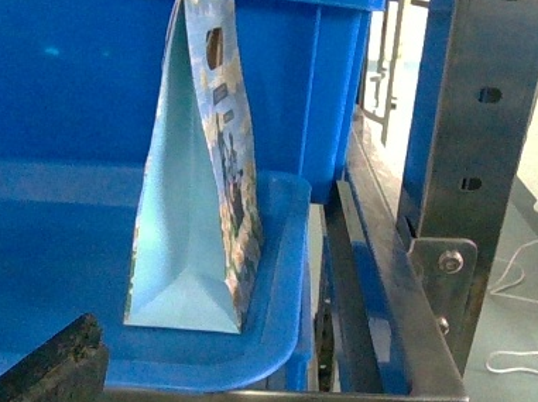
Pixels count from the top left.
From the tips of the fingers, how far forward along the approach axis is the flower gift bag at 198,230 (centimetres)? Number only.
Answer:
15.2
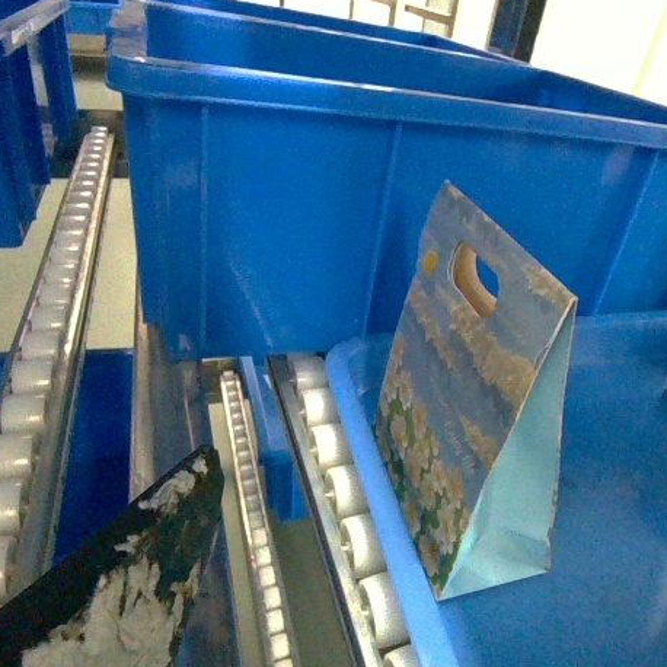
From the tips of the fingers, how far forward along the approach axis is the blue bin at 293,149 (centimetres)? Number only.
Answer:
23.4
